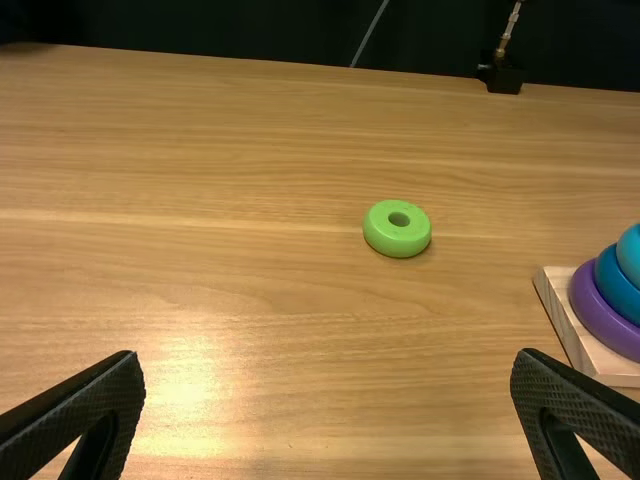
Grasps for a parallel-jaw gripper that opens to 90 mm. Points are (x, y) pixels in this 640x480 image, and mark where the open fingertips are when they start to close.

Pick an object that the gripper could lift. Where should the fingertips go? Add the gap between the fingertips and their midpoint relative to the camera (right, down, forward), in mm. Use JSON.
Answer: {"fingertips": [[350, 221], [441, 247]], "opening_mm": 74, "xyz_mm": [56, -3, 307]}

